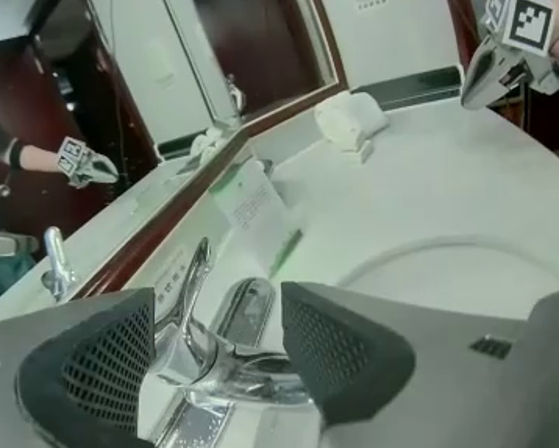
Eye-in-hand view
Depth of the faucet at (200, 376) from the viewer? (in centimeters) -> It's about 16.5 centimeters away.
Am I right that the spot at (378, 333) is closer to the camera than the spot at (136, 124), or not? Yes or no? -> yes
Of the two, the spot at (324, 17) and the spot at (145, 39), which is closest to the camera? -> I'd say the spot at (324, 17).
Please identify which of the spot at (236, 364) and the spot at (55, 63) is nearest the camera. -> The spot at (236, 364) is nearer.
